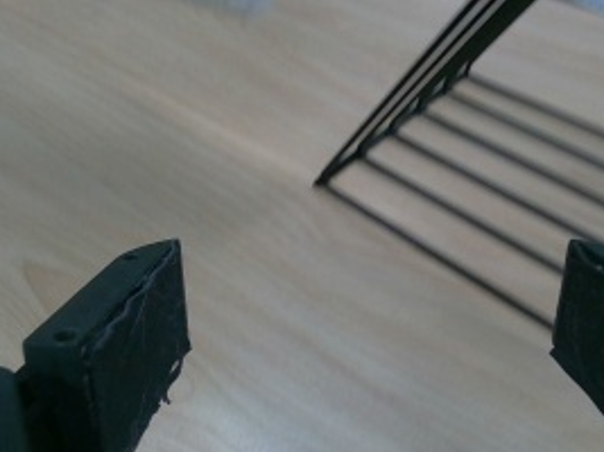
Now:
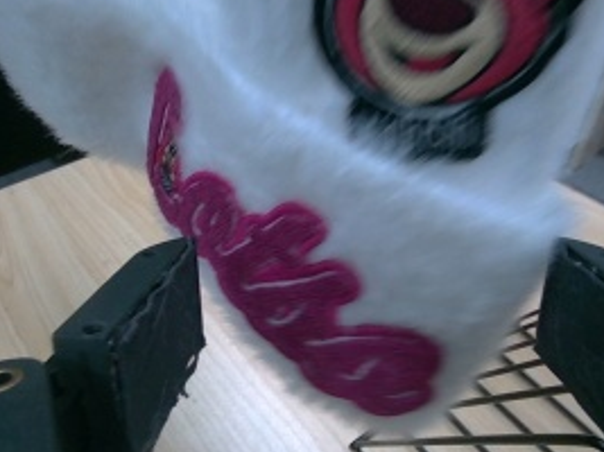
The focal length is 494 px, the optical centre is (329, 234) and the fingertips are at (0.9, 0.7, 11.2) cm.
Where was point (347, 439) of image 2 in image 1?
[308, 178]
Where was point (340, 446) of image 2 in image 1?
[302, 187]
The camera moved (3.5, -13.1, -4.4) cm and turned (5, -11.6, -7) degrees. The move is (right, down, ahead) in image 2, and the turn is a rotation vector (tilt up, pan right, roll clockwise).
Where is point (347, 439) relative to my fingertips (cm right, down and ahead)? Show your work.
In image 1: (308, 178)
Lens distortion: small
With the camera's turn undone = (308, 178) rotated by (-5, 11.6, 7) degrees = (413, 225)
Parallax in y = 225 - 439 = -214 px
Pixels from centre = 225 - 234 = -9 px
Depth = (focal length * move down - pixels from centre * move ahead) / parallax = (494 * (-13.1) - (-9) * (-4.4)) / (-214) = (-6471.4 - 39.6) / (-214) = -6511 / (-214) = 30.4 cm
Right of the camera = (x - centre x) * depth / focal length = (347 - 329) * 30.4 / 494 = 1.1 cm
Down from the camera = (y - centre y) * depth / focal length = (439 - 234) * 30.4 / 494 = 12.6 cm
Offset = (right, down, depth) - fingertips = (1.1, 12.6, 30.4) - (0.9, 0.7, 11.2) = (0.2, 11.9, 19.2) cm
Between the fingers? no
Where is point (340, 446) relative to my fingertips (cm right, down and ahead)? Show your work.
In image 1: (302, 187)
Lens distortion: small
With the camera's turn undone = (302, 187) rotated by (-5, 11.6, 7) degrees = (406, 233)
Parallax in y = 233 - 446 = -213 px
Pixels from centre = 233 - 234 = -1 px
Depth = (focal length * move down - pixels from centre * move ahead) / parallax = (494 * (-13.1) - (-1) * (-4.4)) / (-213) = (-6471.4 - 4.4) / (-213) = -6475.8 / (-213) = 30.4 cm
Right of the camera = (x - centre x) * depth / focal length = (340 - 329) * 30.4 / 494 = 0.7 cm
Down from the camera = (y - centre y) * depth / focal length = (446 - 234) * 30.4 / 494 = 13.0 cm
Offset = (right, down, depth) - fingertips = (0.7, 13.0, 30.4) - (0.9, 0.7, 11.2) = (-0.2, 12.3, 19.2) cm
Between the fingers? no
